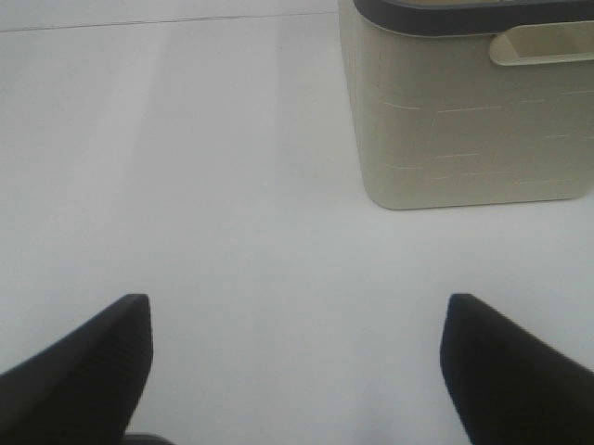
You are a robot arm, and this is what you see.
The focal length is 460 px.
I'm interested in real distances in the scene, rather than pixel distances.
<question>What distance is there between the spot at pixel (329, 21) and the spot at pixel (398, 96)?</question>
<answer>The actual distance between the spot at pixel (329, 21) and the spot at pixel (398, 96) is close to 35.4 cm.</answer>
<question>What distance is there between the spot at pixel (592, 381) and the spot at pixel (354, 326)?</question>
<answer>The actual distance between the spot at pixel (592, 381) and the spot at pixel (354, 326) is close to 28.1 cm.</answer>
<question>What distance is there between the beige bin near (464, 111) and the spot at pixel (237, 75)?</question>
<answer>The actual distance between the beige bin near (464, 111) and the spot at pixel (237, 75) is close to 31.4 cm.</answer>
